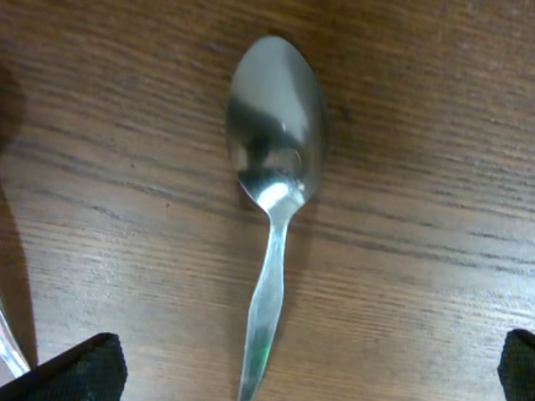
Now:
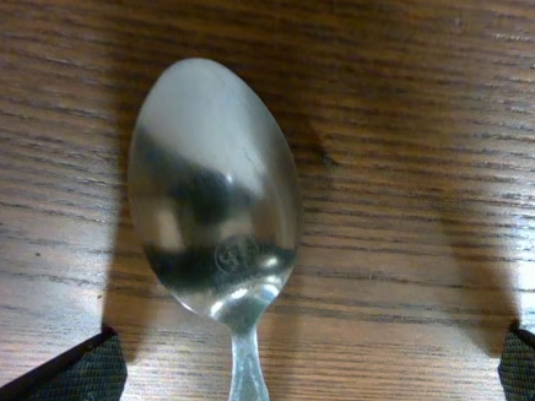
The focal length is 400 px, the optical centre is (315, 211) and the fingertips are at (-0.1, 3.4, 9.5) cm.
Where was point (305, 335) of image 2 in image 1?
[313, 255]
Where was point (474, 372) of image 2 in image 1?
[436, 302]
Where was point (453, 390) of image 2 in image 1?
[419, 318]
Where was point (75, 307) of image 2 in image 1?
[147, 212]
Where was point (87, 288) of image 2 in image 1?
[160, 198]
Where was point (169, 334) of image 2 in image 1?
[212, 243]
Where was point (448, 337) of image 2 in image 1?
[419, 268]
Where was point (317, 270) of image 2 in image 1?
[329, 200]
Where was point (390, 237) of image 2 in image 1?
[384, 180]
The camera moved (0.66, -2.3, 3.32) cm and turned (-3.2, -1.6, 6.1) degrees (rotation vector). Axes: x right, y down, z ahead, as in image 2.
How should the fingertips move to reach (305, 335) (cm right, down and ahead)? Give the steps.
Match in image 1: (313, 255)
Lens distortion: small
Without the rotation = (313, 255) rotated by (3.2, 1.6, -6.1) degrees = (328, 232)
Shift in y = 232 - 335 = -103 px
Pixels from centre = 232 - 211 = 21 px
Depth = (focal length · move down - pixels from centre · move ahead) / shift = (400 · (-2.3) - 21 · 3.32) / (-103) = (-920 - 69.72) / (-103) = -989.72 / (-103) = 9.6 cm
Right of the camera = (x - centre x) · depth / focal length = (305 - 315) · 9.6 / 400 = -0.2 cm
Down from the camera = (y - centre y) · depth / focal length = (335 - 211) · 9.6 / 400 = 3.0 cm
Offset = (right, down, depth) - fingertips = (-0.2, 3.0, 9.6) - (-0.1, 3.4, 9.5) = (-0.1, -0.4, 0.1) cm
Would closing now pinch that exact spot? yes
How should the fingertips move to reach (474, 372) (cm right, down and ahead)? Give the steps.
Match in image 1: (436, 302)
Lens distortion: small
Without the rotation = (436, 302) rotated by (3.2, 1.6, -6.1) degrees = (455, 266)
Shift in y = 266 - 372 = -106 px
Pixels from centre = 266 - 211 = 55 px
Depth = (focal length · move down - pixels from centre · move ahead) / shift = (400 · (-2.3) - 55 · 3.32) / (-106) = (-920 - 182.6) / (-106) = -1102.6 / (-106) = 10.4 cm
Right of the camera = (x - centre x) · depth / focal length = (474 - 315) · 10.4 / 400 = 4.1 cm
Down from the camera = (y - centre y) · depth / focal length = (372 - 211) · 10.4 / 400 = 4.2 cm
Offset = (right, down, depth) - fingertips = (4.1, 4.2, 10.4) - (-0.1, 3.4, 9.5) = (4.2, 0.8, 0.9) cm
Would closing now pinch that exact spot? maybe
